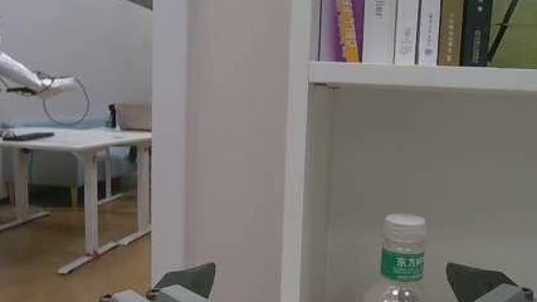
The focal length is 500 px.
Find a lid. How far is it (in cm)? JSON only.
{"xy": [403, 228], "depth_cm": 45.8}
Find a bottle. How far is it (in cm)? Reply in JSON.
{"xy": [395, 293], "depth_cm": 46.2}
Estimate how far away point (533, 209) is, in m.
0.651
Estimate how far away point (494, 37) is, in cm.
51.5
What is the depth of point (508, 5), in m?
0.507
